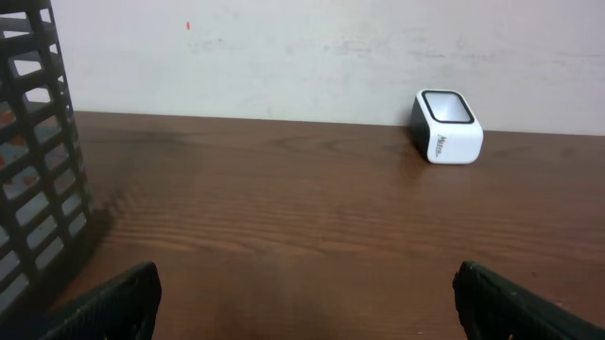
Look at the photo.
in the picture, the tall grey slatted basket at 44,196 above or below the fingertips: above
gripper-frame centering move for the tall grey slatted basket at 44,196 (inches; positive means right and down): -8.6, 2.4
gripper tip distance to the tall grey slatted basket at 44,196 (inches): 10.7
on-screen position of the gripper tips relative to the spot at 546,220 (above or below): below
